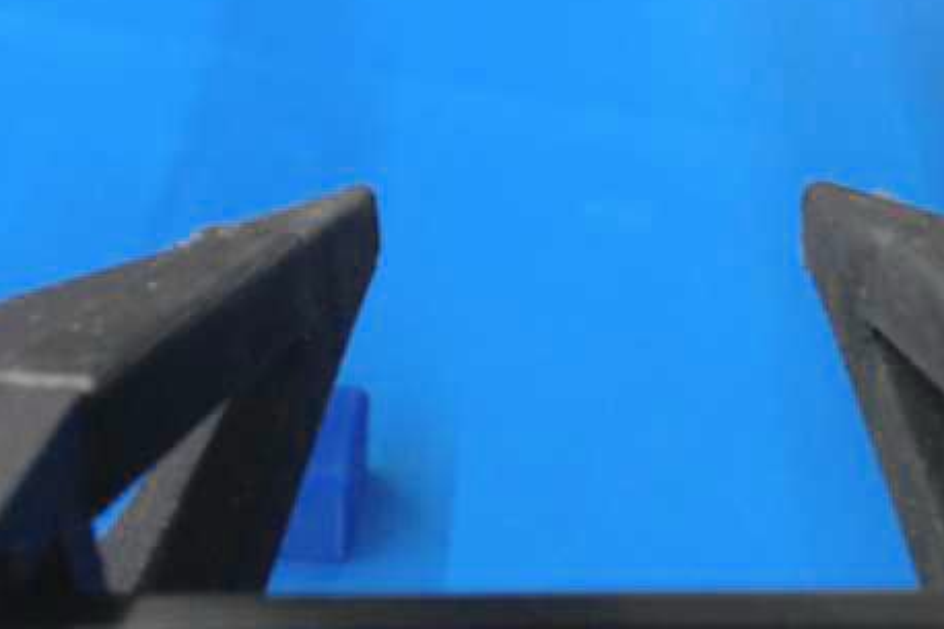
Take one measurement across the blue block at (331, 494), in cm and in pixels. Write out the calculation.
Physical size ≈ 5.4 cm
Edge pixels: (310, 562), (364, 393)
Apparent size = sqrt((364 - 310)^2 + (562 - 393)^2) = 177 px
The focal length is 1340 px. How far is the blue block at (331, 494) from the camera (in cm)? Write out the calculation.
Depth = focal length * physical size / apparent size = 1340 * 5.4 / 177 = 40.9 cm
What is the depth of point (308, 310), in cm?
13.2
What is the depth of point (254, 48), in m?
0.597
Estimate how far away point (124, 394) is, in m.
0.091
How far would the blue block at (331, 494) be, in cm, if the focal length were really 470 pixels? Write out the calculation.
Depth = focal length * physical size / apparent size = 470 * 5.4 / 177 = 14.3 cm
